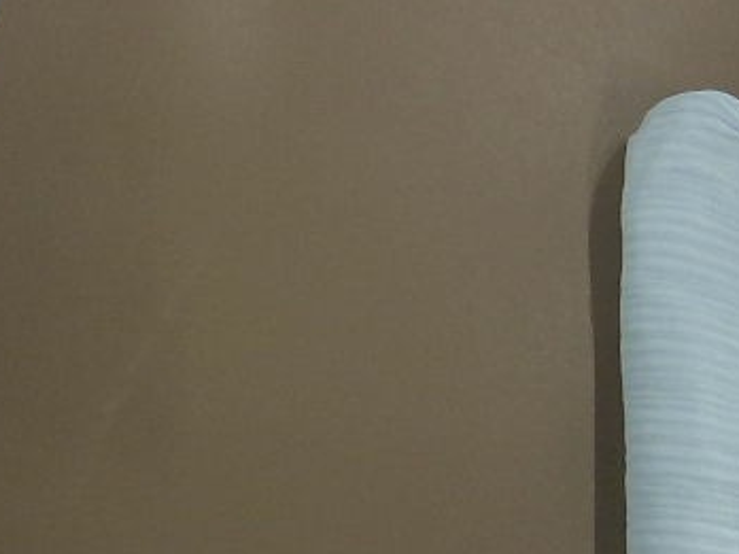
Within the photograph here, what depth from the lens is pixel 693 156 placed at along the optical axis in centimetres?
36.1

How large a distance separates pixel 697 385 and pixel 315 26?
0.18 metres

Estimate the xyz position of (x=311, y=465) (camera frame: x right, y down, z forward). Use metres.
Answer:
(-0.018, 0.057, 0.297)

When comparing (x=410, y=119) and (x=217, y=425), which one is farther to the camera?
(x=410, y=119)

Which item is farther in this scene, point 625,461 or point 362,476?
point 625,461

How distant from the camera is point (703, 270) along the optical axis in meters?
0.35

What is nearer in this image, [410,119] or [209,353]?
[209,353]

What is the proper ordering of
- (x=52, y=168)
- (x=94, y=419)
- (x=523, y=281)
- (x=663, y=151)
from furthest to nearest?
(x=663, y=151) > (x=523, y=281) > (x=52, y=168) > (x=94, y=419)

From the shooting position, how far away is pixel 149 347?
29.9cm

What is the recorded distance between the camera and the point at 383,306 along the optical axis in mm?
320

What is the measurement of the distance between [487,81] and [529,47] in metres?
0.02

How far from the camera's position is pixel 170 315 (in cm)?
30.4

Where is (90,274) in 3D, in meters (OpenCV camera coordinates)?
(-0.086, -0.001, 0.303)

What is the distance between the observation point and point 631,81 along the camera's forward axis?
375 millimetres

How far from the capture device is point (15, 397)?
28.5 centimetres

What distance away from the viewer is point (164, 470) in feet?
0.94

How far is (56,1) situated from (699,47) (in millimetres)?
239

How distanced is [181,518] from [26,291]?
8.3 cm

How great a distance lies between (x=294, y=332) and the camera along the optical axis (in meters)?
0.31

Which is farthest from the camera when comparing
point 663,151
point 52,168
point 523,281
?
point 663,151

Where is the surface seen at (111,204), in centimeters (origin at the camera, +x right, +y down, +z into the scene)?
(-8.2, -2.3, 31.2)

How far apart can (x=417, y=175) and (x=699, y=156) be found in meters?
0.11

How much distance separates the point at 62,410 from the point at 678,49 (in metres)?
0.26
